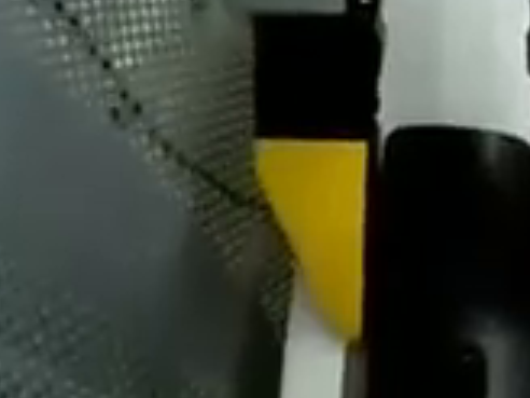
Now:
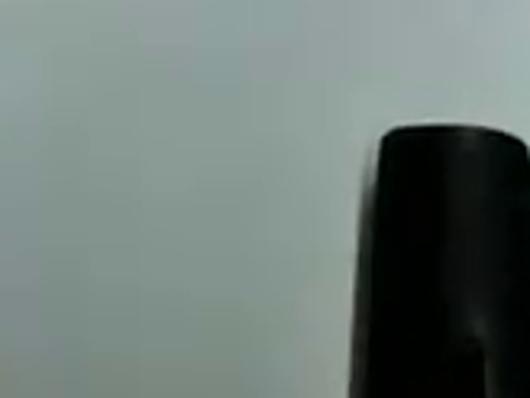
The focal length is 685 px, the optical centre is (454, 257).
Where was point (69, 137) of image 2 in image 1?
out of view
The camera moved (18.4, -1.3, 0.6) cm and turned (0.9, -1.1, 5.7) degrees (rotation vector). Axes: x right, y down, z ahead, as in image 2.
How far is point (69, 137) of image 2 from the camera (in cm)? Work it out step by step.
In image 1: out of view, so can't triangulate
Depth by eye ≈ 18.9 cm
